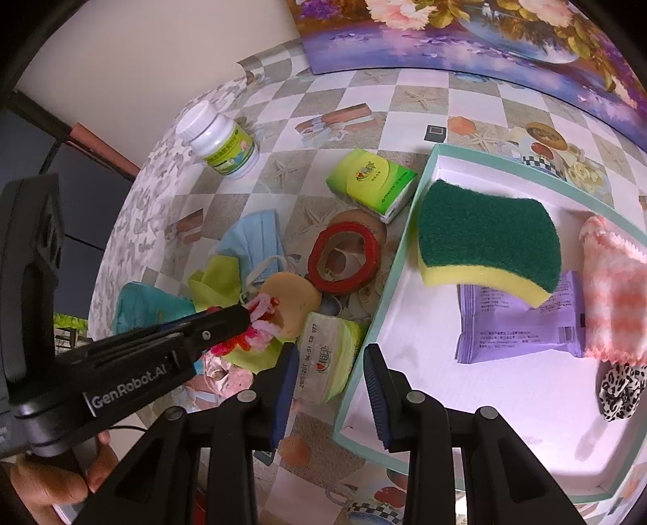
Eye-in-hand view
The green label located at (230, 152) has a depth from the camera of 23 cm.
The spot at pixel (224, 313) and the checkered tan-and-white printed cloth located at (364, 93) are 30 cm apart.
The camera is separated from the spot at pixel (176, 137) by 42 cm.
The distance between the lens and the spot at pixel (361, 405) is 16 cm.
